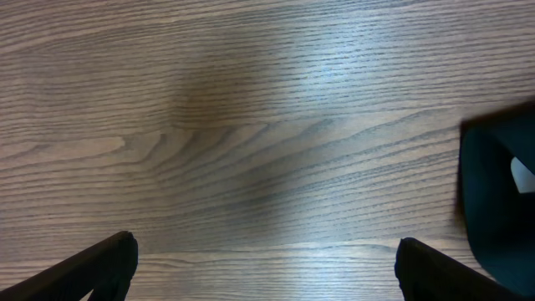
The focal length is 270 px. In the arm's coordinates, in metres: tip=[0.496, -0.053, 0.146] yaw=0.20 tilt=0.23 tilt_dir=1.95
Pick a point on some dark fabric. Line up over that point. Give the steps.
Dark fabric: pixel (498, 140)
Where the gripper would land: (274, 150)
Error right in the image ≈ 0.184 m
Error up in the image ≈ 0.014 m
Image right, in the arm's axes = (cos(yaw), sin(yaw)) = (cos(0.20), sin(0.20)) = (0.980, 0.199)
Image up, in the arm's axes = (-sin(yaw), cos(yaw)) = (-0.199, 0.980)
Move = error right · image right + error up · image up = 0.184 · (0.980, 0.199) + 0.014 · (-0.199, 0.980) = (0.178, 0.050) m
Goal = tip + move = (0.496, -0.053) + (0.178, 0.050) = (0.674, -0.003) m
Distance to move = √(0.178² + 0.050²) = 0.185 m
Lined up to begin with (within 0.02 m)? 0.185 ≥ 0.02, so no
